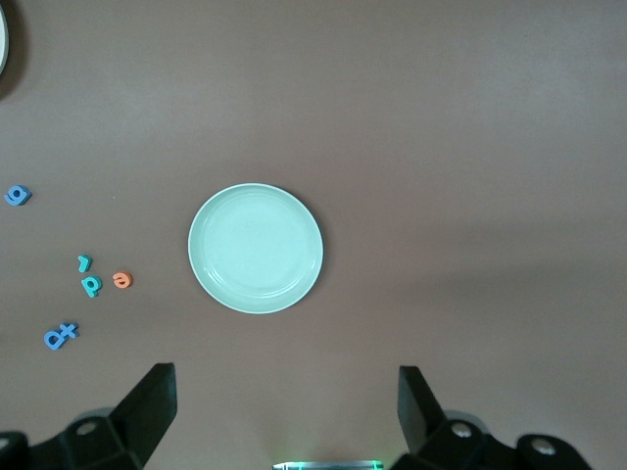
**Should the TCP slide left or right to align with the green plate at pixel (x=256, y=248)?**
left

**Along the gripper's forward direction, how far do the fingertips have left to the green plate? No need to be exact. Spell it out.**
forty-two centimetres

